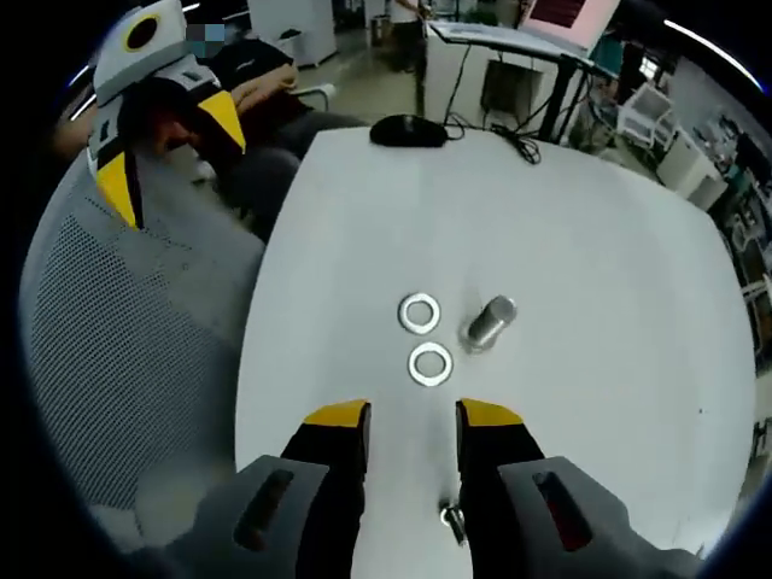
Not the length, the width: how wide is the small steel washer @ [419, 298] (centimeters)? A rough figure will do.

approx. 3 cm

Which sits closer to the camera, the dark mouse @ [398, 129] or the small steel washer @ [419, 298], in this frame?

the small steel washer

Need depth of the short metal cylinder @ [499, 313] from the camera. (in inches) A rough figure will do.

approx. 6 in

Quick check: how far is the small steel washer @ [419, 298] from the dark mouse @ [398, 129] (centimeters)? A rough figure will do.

approx. 25 cm

